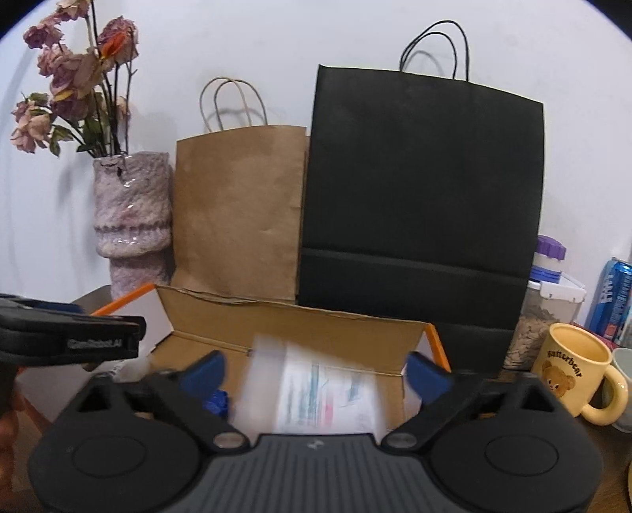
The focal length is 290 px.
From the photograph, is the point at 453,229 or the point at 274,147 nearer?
the point at 453,229

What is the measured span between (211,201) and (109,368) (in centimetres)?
24.4

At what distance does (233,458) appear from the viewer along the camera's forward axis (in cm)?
4.9

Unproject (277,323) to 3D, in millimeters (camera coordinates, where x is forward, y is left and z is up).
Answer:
(316, 43, -41)

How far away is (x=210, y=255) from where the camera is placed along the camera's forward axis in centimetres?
37.9

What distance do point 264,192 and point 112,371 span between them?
267mm

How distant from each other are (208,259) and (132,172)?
0.551 ft

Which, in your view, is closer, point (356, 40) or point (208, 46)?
point (356, 40)

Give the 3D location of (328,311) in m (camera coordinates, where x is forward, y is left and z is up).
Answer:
(0.299, -0.011, -0.026)

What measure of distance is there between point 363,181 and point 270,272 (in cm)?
16.0

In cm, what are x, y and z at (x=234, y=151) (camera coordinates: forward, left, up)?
(34.1, 10.6, 17.3)

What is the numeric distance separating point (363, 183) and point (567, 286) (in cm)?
27.6

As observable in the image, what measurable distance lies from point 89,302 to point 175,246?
0.216 m

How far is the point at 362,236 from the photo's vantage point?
291mm

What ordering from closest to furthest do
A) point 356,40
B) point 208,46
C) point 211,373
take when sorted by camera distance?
point 211,373 → point 356,40 → point 208,46

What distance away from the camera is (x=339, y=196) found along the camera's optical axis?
0.929ft

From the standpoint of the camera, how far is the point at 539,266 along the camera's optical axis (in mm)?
270

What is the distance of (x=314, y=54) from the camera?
0.324 metres

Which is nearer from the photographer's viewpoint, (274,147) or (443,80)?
(443,80)

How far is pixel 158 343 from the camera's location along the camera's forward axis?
32.5 centimetres

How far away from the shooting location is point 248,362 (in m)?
0.319

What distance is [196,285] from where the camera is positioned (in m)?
0.404

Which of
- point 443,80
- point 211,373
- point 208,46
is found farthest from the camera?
point 208,46
